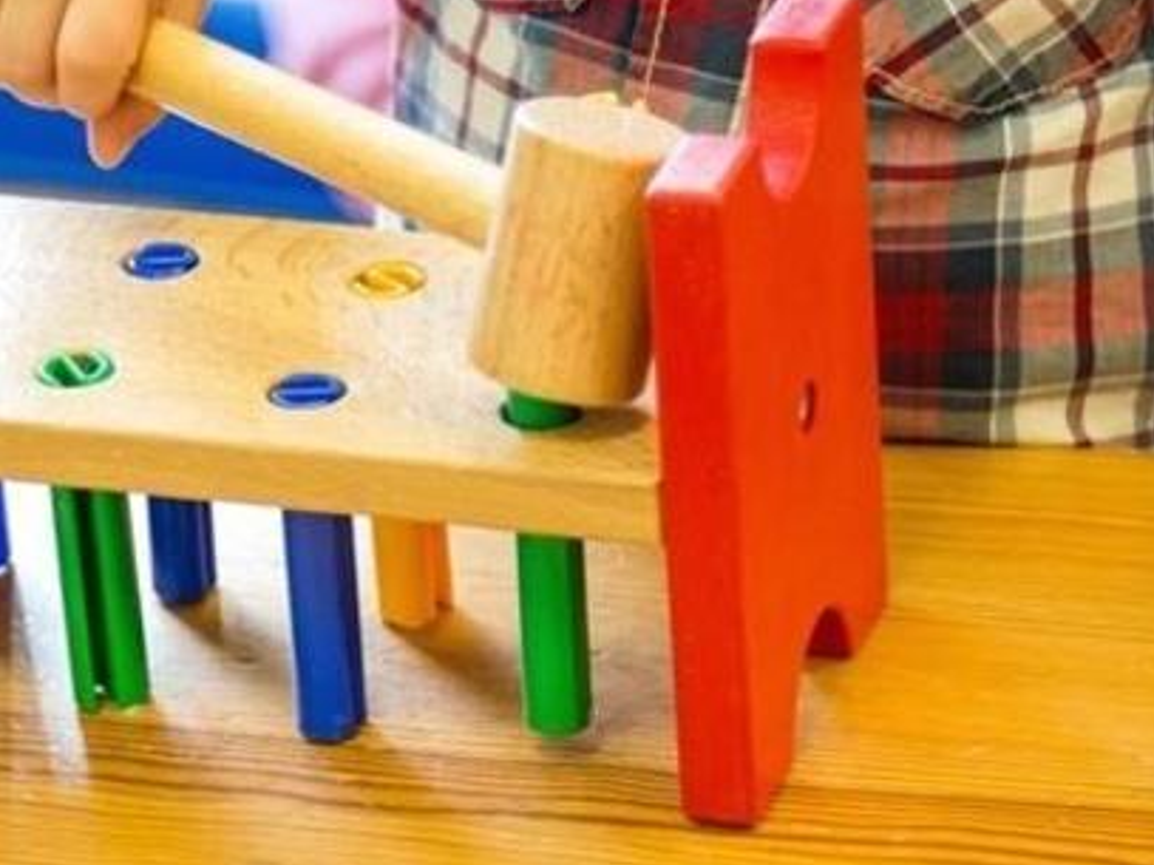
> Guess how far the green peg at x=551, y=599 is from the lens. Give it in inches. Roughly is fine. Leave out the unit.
48
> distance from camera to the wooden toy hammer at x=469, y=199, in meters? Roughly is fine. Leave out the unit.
1.18
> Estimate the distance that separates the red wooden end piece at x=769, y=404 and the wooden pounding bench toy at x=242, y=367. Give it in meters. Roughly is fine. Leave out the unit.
0.10
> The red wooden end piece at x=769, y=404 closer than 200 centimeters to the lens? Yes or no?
yes
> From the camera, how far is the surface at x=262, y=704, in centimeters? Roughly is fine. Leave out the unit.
125
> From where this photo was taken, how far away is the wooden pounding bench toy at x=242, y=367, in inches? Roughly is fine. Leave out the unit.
48
